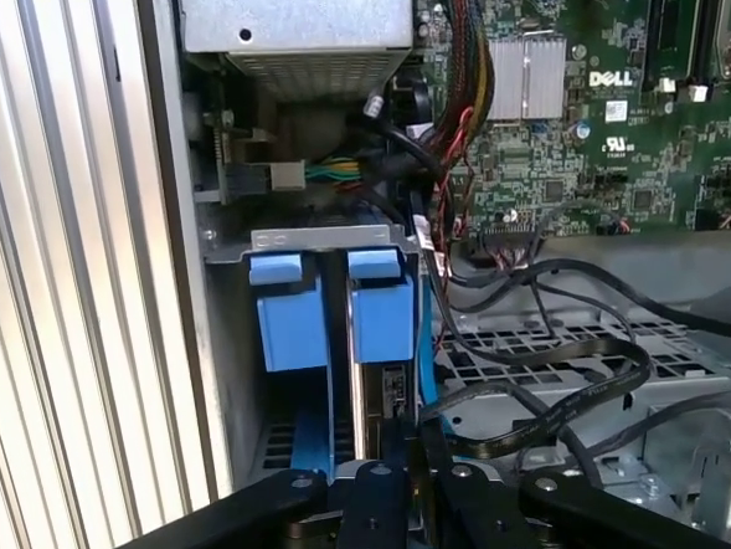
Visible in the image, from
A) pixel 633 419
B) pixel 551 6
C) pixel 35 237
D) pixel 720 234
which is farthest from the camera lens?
pixel 720 234

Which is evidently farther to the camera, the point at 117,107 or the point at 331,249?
the point at 117,107

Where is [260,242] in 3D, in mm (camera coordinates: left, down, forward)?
(33, -10, 156)

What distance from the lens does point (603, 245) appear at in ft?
1.057

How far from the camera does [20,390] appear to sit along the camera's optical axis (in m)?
0.311

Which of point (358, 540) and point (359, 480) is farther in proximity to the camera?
point (359, 480)

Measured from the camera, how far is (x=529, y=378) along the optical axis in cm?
25.6

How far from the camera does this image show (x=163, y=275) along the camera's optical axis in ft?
1.009

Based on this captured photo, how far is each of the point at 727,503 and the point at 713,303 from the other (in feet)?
0.412

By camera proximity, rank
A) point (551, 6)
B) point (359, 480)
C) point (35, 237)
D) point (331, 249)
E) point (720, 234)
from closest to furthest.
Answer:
point (359, 480) → point (331, 249) → point (551, 6) → point (35, 237) → point (720, 234)

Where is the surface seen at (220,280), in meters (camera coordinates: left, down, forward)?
(0.047, 0.002, 0.159)

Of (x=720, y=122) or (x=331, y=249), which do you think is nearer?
(x=331, y=249)

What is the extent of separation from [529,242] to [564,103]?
3.26 inches

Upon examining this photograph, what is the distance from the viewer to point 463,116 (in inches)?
8.79

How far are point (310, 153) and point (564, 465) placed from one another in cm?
21.1

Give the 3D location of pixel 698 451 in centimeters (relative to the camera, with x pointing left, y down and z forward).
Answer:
(-14.7, 7.8, 21.2)

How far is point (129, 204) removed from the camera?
29.6 cm

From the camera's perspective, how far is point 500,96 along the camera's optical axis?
0.909 ft

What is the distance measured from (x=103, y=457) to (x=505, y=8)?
376 millimetres

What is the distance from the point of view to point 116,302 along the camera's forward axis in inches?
12.11

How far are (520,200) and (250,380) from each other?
189mm

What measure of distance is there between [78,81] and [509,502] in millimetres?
306

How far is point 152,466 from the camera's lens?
333mm
